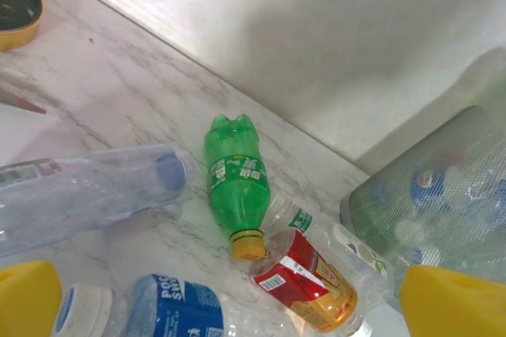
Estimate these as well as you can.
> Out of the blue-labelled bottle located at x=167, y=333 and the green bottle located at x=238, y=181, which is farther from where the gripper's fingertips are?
the green bottle
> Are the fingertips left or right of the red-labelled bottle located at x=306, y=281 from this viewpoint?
left
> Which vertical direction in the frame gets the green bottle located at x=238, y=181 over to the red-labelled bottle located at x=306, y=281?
down
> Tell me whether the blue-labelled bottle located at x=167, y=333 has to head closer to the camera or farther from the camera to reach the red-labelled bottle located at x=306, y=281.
farther
